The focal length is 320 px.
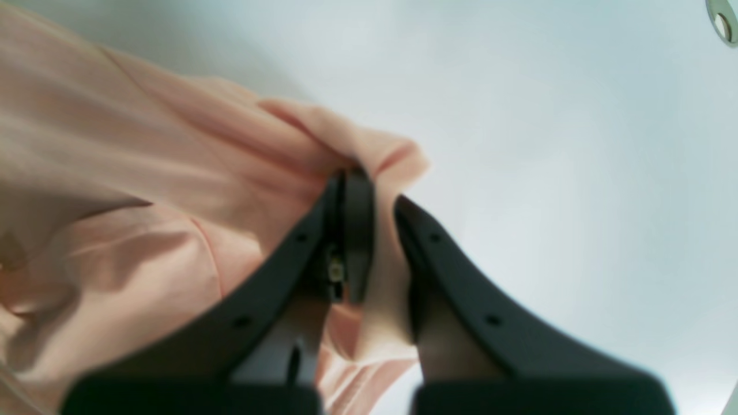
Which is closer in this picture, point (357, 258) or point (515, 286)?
point (357, 258)

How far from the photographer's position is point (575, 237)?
260 mm

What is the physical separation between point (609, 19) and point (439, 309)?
0.318 meters

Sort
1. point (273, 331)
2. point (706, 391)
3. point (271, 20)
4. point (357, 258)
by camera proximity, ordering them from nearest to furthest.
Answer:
1. point (273, 331)
2. point (357, 258)
3. point (271, 20)
4. point (706, 391)

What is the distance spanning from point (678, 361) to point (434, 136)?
0.309m

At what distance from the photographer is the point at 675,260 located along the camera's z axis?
280 mm

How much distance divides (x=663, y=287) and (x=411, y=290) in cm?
31.7

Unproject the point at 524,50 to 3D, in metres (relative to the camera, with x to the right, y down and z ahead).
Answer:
(0.121, -0.123, 0.246)

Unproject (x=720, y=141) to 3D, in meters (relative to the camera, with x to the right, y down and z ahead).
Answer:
(0.322, -0.061, 0.283)

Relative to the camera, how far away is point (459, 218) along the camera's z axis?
0.792 ft

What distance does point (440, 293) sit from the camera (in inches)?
2.64

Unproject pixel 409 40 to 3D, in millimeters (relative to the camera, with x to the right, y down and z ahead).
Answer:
(29, -122, 230)

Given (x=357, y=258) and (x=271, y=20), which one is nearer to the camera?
(x=357, y=258)

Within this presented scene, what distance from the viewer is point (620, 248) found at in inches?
10.58

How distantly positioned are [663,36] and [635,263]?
0.648 feet

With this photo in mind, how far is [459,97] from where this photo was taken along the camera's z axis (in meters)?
0.238

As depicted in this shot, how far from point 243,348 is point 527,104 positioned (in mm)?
266

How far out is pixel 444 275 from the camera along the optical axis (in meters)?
0.070

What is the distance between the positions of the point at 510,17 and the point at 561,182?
13.6cm

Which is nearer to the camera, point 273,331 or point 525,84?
point 273,331

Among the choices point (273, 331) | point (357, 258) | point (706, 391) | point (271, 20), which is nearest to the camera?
point (273, 331)

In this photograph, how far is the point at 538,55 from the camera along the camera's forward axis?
0.248 meters

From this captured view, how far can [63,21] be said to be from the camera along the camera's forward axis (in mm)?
191
